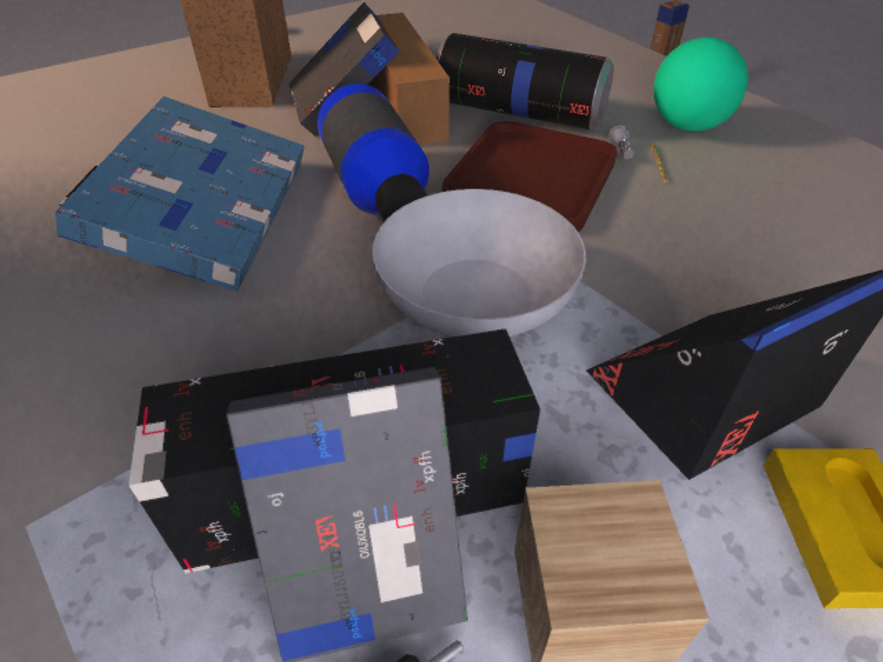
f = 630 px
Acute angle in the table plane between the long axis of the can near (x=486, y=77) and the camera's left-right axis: 23 deg
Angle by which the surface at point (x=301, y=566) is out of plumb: 28 deg
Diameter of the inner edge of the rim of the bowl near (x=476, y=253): 11.0 cm
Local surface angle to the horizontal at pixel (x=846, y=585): 2 deg
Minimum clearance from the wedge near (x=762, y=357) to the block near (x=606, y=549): 4.3 cm
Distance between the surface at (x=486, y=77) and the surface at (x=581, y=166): 10.5 cm
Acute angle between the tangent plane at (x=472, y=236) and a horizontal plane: 40 deg
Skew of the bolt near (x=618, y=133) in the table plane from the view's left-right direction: 87 deg
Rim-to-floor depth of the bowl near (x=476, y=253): 3.3 cm
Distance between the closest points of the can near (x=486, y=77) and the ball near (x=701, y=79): 3.2 cm
